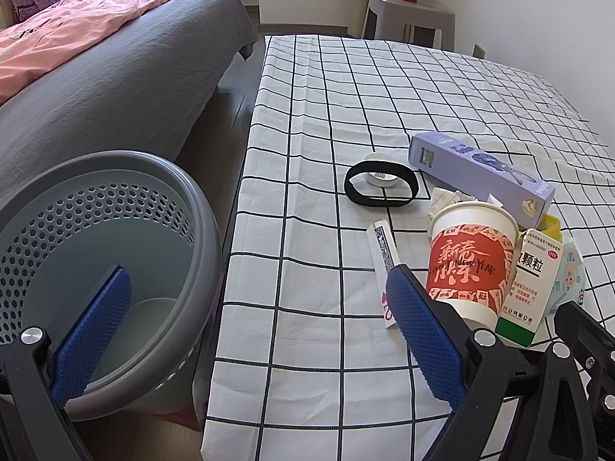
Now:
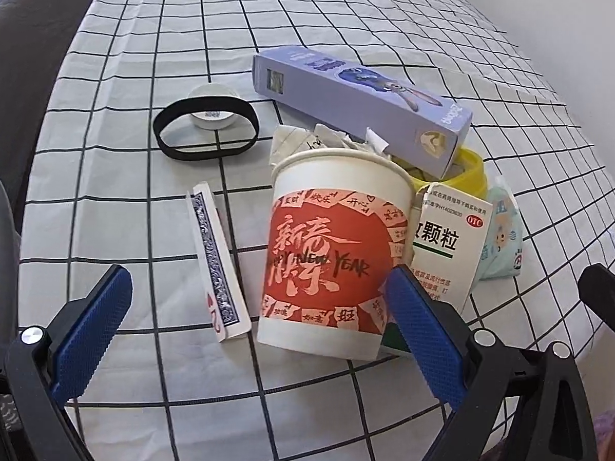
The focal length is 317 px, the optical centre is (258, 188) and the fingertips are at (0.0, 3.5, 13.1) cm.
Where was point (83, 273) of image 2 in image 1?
[292, 269]
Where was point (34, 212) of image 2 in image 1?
[247, 220]
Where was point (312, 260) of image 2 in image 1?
[464, 263]
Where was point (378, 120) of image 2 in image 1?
[496, 190]
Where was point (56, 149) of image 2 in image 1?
[262, 177]
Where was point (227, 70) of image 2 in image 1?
[385, 144]
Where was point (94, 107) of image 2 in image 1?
[289, 153]
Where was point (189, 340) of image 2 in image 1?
[365, 325]
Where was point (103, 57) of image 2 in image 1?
[287, 115]
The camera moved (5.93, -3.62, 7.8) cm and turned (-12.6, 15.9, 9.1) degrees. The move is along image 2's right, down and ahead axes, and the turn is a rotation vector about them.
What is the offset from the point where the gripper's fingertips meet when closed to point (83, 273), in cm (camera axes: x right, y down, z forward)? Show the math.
In image 1: (292, 269)
Lens distortion: too large to triangulate
Estimated depth ≈ 14.5 cm
Right of the camera ≈ -9.3 cm
Down from the camera ≈ 4.5 cm
Offset = (right, down, depth) - fingertips = (-9.3, 4.5, 14.5) - (0.0, 3.5, 13.1) = (-9.3, 1.0, 1.4) cm
Would closing now pinch that exact spot? no
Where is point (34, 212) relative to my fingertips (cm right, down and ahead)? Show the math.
In image 1: (247, 220)
Lens distortion: too large to triangulate
Estimated depth ≈ 15.6 cm
Right of the camera ≈ -13.6 cm
Down from the camera ≈ 1.4 cm
Offset = (right, down, depth) - fingertips = (-13.6, 1.4, 15.6) - (0.0, 3.5, 13.1) = (-13.6, -2.1, 2.5) cm
Would closing now pinch that exact spot? no
